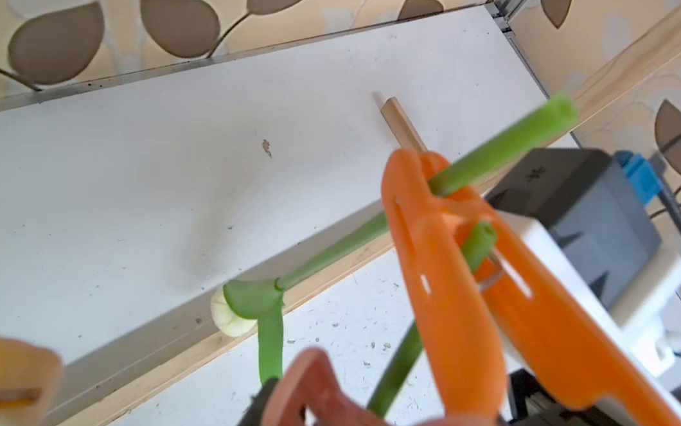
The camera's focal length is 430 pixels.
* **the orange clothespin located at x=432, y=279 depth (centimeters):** 8.6
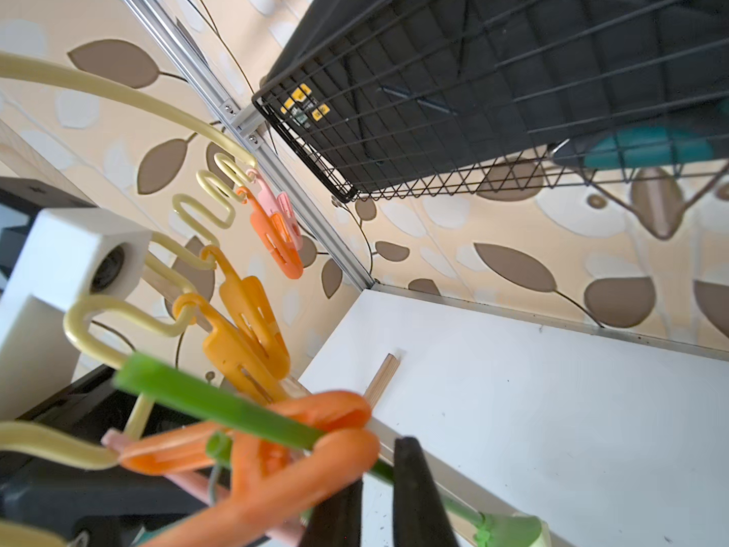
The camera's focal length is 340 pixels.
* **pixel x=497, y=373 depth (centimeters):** 45.7
